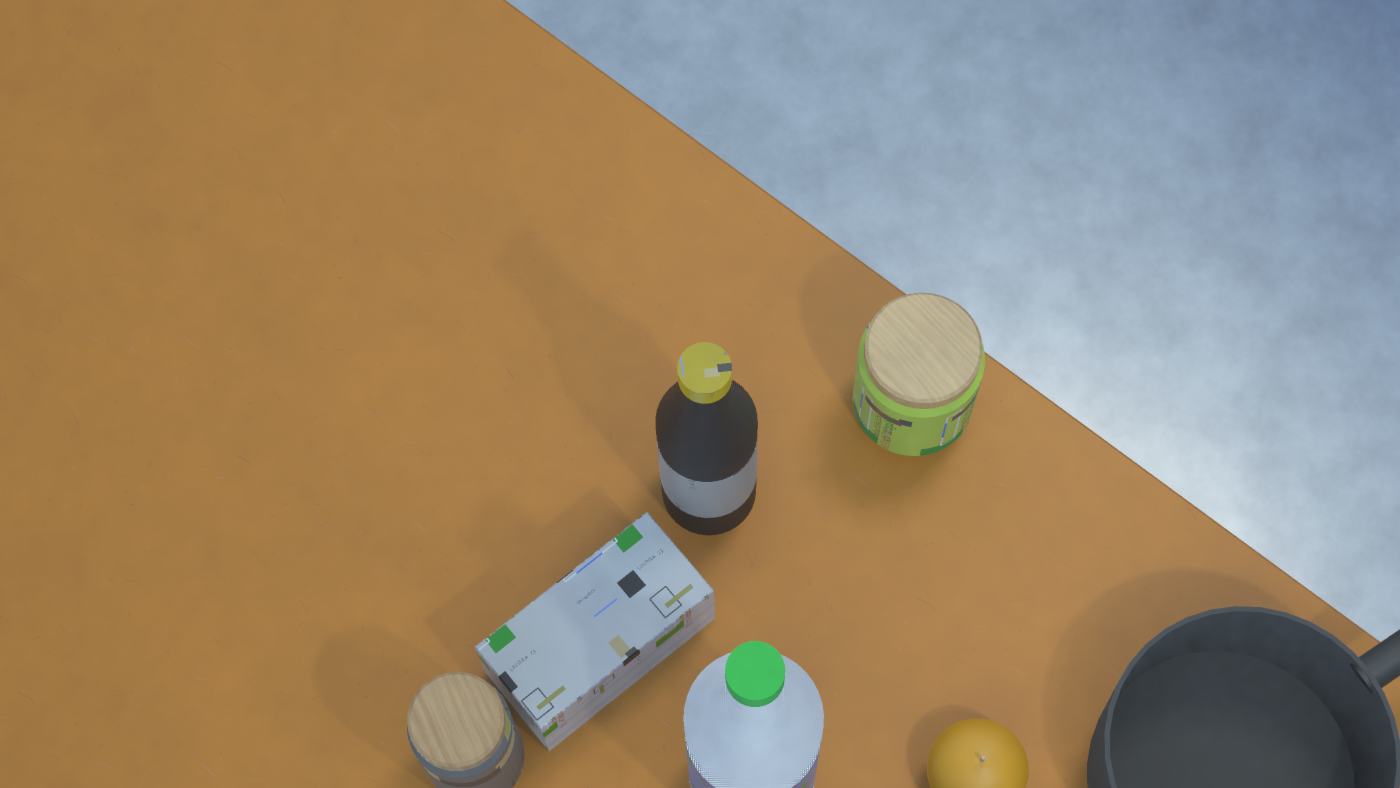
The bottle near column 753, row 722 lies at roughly 128 centimeters from the camera.
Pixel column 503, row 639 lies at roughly 148 centimeters from the camera.
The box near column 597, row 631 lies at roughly 148 centimeters from the camera.
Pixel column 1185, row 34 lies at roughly 265 centimeters from the camera.
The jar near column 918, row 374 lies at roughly 149 centimeters from the camera.
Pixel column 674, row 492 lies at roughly 151 centimeters from the camera.
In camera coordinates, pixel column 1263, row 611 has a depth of 145 centimeters.
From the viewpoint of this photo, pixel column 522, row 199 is 165 centimeters away.
